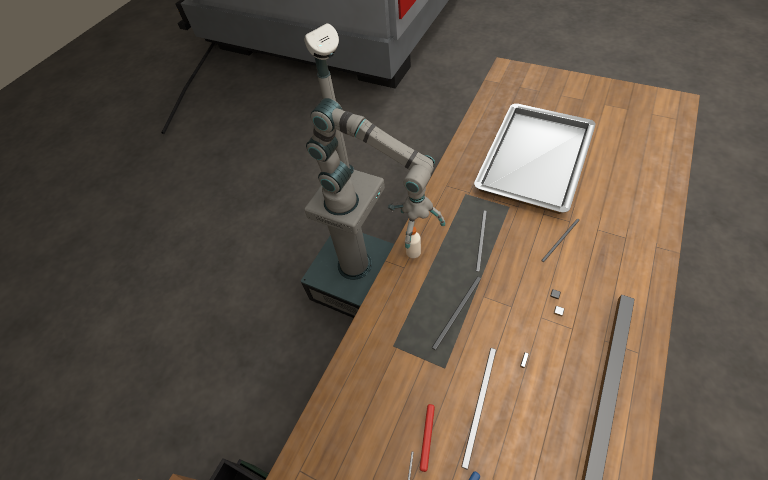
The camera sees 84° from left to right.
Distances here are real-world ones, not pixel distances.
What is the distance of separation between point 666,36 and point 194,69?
4.71 metres

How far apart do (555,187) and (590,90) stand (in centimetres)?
80.8

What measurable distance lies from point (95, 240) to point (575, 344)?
11.049ft

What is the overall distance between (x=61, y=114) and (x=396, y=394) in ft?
14.85

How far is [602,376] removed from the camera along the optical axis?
156.8 centimetres

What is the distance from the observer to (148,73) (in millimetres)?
4508

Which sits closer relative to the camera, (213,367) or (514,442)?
(514,442)

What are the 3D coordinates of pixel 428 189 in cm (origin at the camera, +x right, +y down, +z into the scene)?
(22.3, -25.3, 215.3)

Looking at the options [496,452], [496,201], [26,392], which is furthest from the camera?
[26,392]

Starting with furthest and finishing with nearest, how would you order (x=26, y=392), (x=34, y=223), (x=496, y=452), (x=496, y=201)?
(x=34, y=223) > (x=26, y=392) > (x=496, y=201) > (x=496, y=452)

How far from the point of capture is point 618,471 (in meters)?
1.40

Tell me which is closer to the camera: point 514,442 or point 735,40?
point 514,442

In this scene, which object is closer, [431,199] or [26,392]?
[431,199]

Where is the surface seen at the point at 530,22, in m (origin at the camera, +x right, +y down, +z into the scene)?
(1.520, -2.257, 4.462)

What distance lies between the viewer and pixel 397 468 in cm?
145.8

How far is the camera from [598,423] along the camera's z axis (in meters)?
1.45

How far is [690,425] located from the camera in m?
2.23

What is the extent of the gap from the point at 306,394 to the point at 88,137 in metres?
3.30

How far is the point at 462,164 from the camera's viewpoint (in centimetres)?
223.0

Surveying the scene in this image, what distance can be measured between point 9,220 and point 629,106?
454.1 cm

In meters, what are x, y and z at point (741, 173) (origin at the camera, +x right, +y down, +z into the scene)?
(2.597, -0.483, 3.124)

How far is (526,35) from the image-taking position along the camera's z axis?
14.222 ft

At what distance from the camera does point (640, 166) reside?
2124 mm
